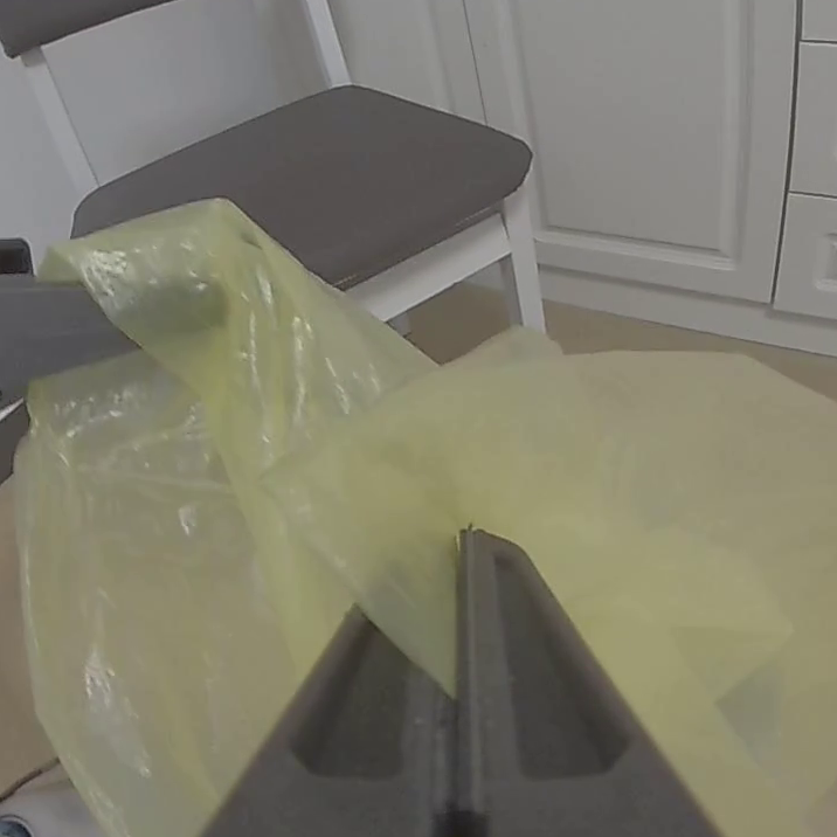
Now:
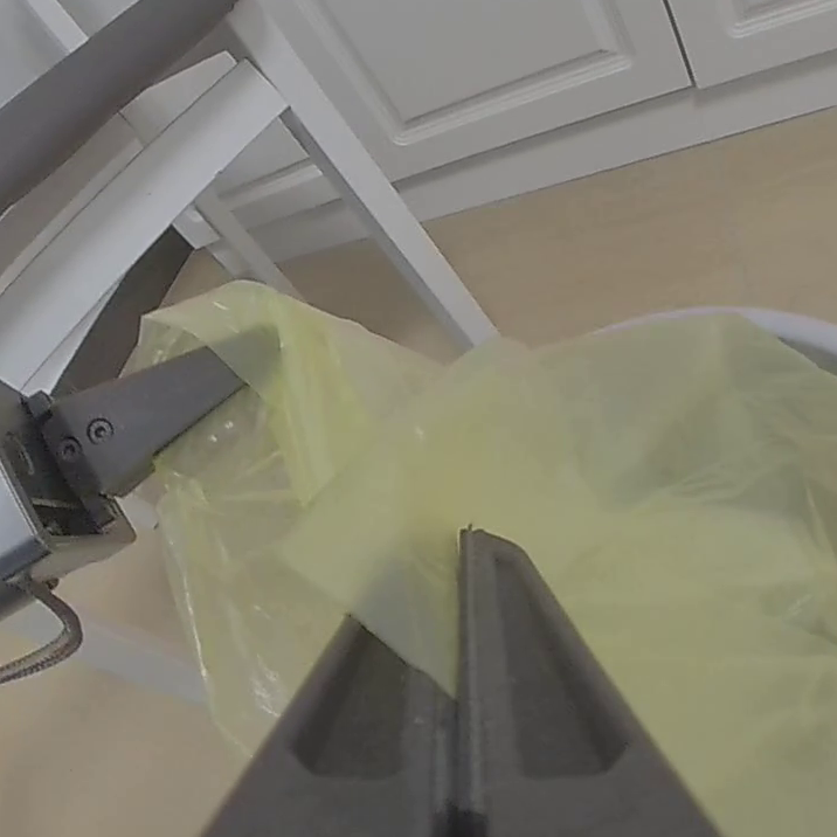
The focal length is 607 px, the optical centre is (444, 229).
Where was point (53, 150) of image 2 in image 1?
[381, 255]
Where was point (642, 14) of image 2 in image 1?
[760, 242]
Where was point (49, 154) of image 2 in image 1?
[378, 257]
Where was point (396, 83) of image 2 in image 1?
[557, 198]
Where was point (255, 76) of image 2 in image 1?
[500, 227]
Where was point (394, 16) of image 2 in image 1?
[580, 154]
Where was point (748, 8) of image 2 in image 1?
out of view
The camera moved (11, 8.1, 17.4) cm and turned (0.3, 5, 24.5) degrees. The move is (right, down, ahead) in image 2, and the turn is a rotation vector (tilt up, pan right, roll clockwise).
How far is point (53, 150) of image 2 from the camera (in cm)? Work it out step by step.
Match in image 1: (381, 255)
Lens distortion: too large to triangulate
Depth ≈ 24.5 cm
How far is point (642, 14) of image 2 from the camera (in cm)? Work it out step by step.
Match in image 1: (760, 242)
Lens distortion: too large to triangulate
Depth ≈ 57.2 cm
